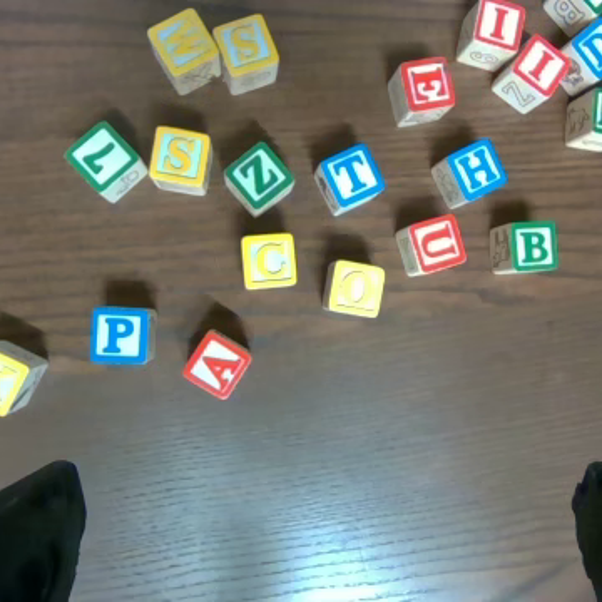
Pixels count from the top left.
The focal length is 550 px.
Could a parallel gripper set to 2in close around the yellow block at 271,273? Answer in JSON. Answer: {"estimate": true}
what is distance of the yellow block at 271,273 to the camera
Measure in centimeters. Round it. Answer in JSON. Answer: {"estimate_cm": 31}
